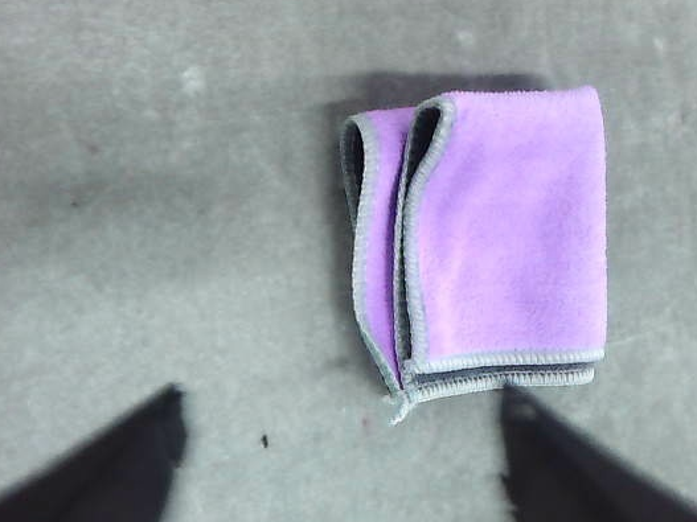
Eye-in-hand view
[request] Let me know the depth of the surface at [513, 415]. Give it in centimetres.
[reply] 11.6 cm
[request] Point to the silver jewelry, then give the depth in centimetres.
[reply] I can't see the silver jewelry here.
